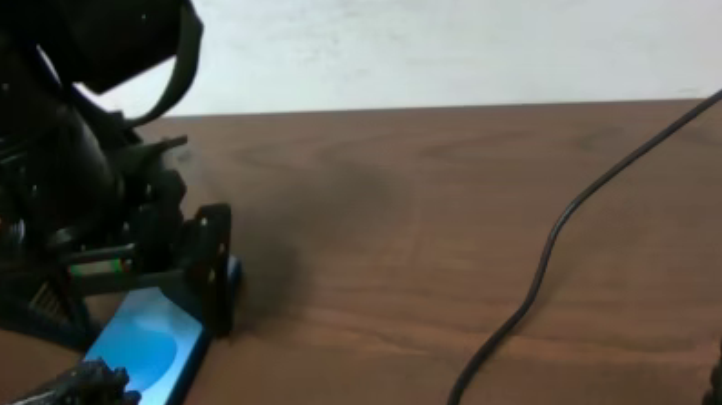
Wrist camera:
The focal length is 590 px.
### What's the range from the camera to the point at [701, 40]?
0.509 m

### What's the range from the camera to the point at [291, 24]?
0.621 m

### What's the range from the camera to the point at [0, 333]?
0.423 m

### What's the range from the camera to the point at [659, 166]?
0.455 m

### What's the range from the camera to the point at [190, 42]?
0.300 m

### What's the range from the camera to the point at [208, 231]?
0.331 m

